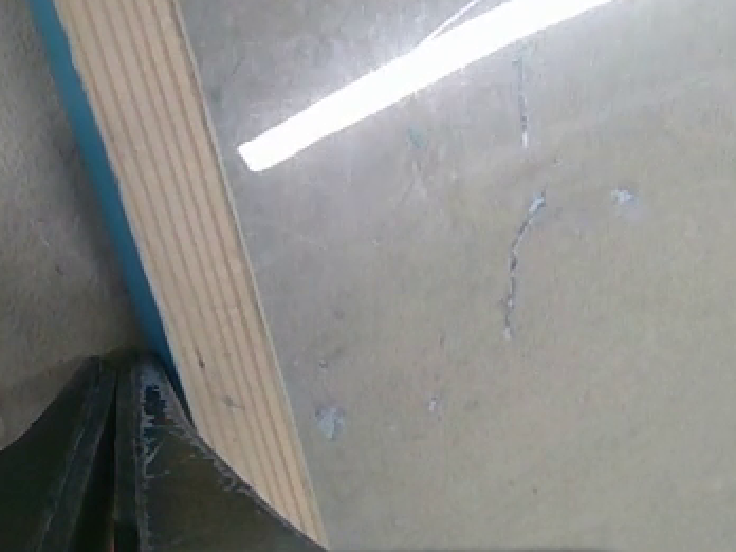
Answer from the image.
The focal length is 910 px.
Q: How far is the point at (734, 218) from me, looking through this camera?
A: 0.208 meters
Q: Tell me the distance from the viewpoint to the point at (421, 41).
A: 0.151 meters
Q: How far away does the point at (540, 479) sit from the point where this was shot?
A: 0.211 meters
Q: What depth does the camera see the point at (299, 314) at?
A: 0.161 meters
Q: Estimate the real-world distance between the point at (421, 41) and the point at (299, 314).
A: 0.051 meters
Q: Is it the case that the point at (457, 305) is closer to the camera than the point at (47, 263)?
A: no
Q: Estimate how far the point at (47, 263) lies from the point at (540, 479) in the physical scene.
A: 0.124 meters
